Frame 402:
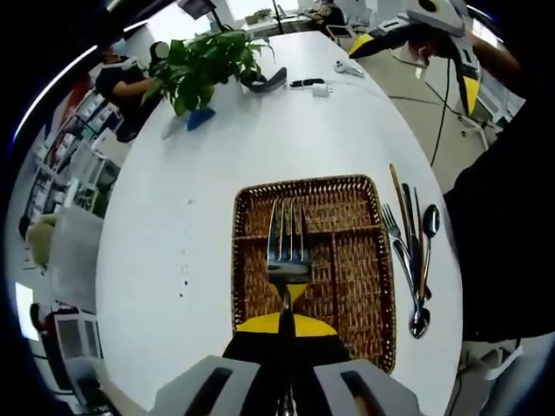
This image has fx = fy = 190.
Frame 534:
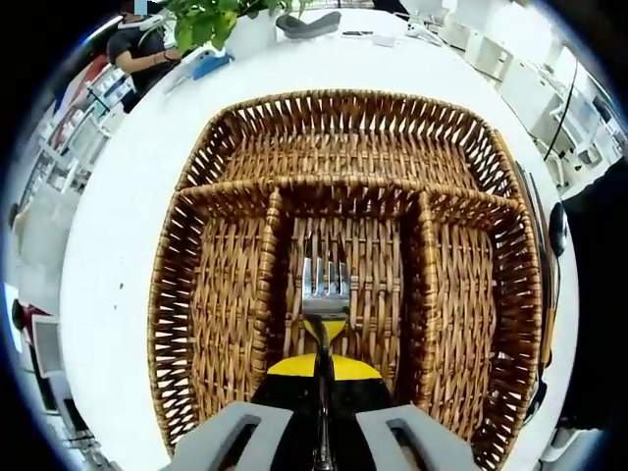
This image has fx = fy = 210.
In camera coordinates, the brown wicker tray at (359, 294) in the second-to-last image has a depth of 26.1 cm.
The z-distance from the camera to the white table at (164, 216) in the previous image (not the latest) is 44.6 cm.
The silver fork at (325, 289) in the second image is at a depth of 11.7 cm.
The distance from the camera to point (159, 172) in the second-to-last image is 53.9 cm.
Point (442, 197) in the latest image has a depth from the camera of 10.8 cm.
